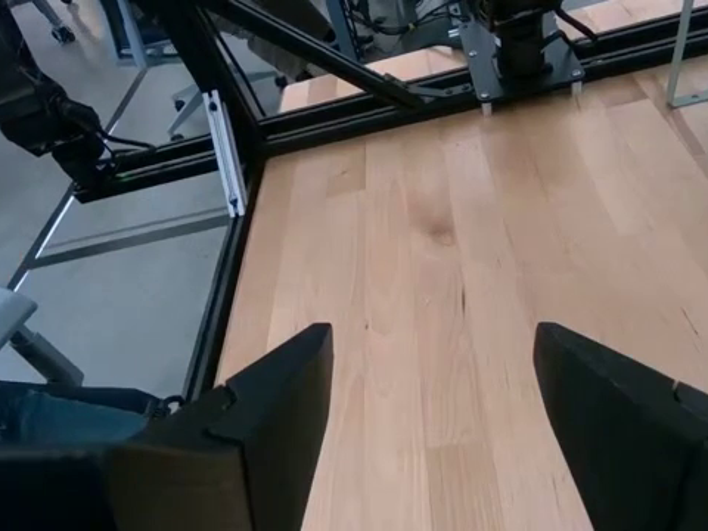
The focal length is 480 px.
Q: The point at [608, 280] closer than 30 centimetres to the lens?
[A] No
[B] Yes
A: [A] No
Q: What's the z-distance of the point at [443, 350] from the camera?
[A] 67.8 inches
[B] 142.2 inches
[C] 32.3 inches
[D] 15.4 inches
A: [D] 15.4 inches
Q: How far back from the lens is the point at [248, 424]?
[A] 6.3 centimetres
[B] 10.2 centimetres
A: [A] 6.3 centimetres
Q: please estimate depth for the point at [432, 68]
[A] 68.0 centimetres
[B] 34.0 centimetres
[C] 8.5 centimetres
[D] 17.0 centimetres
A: [A] 68.0 centimetres
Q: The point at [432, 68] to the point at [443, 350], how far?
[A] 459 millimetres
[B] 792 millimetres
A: [A] 459 millimetres
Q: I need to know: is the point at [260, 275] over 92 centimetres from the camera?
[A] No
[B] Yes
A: [A] No
